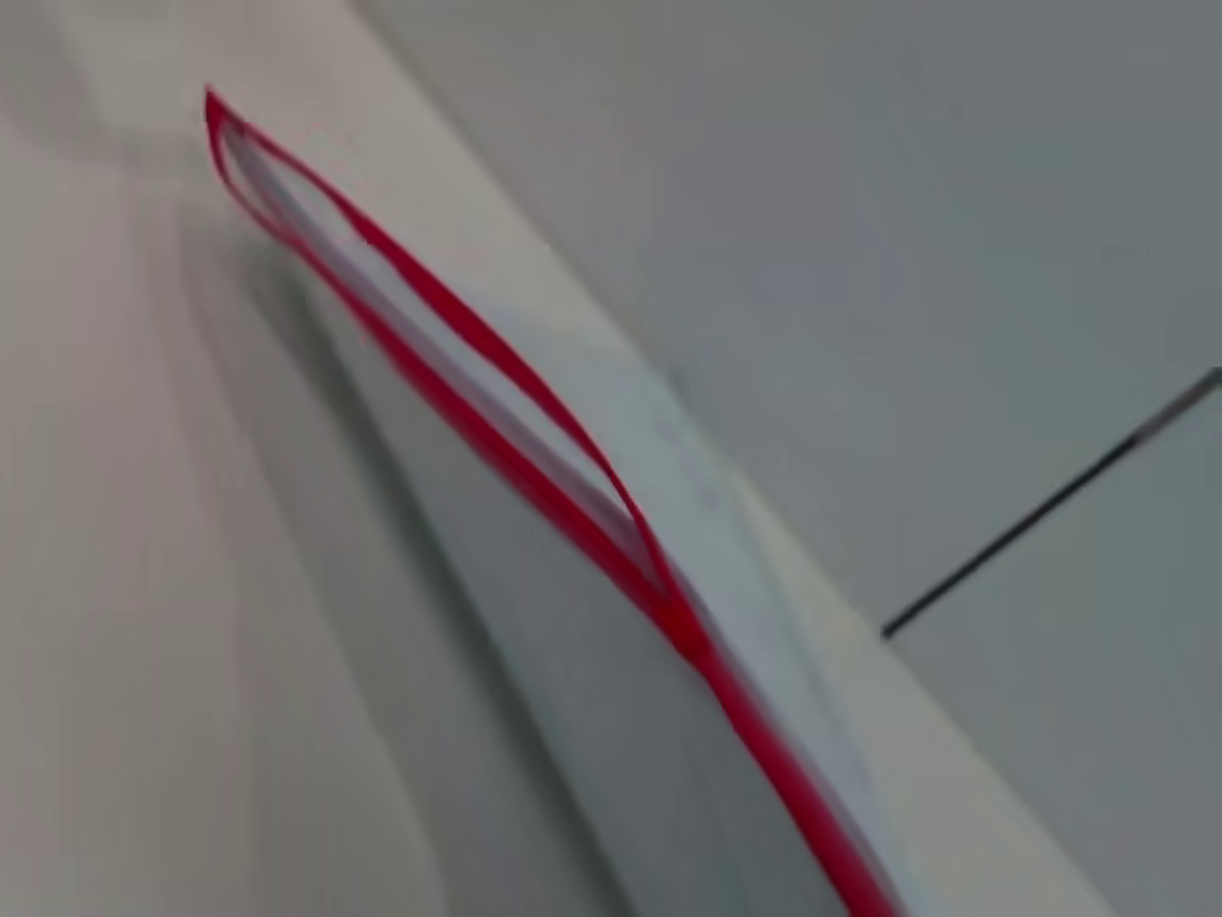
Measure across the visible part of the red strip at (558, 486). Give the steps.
Actual size ~ 29.3 cm
Opposite edges: (240, 116), (808, 776)
Size in pixels = sqrt((808 - 240)**2 + (776 - 116)**2) = 871 px
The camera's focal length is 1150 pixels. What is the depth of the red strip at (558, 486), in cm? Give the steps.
Distance from the camera = focal length * actual size / size in pixels = 1150 * 29.3 / 871 = 38.7 cm
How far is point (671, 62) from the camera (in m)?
0.462
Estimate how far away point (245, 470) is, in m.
0.296
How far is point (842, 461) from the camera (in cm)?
45.2
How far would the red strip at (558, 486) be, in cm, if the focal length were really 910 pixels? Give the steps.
Distance from the camera = focal length * actual size / size in pixels = 910 * 29.3 / 871 = 30.6 cm
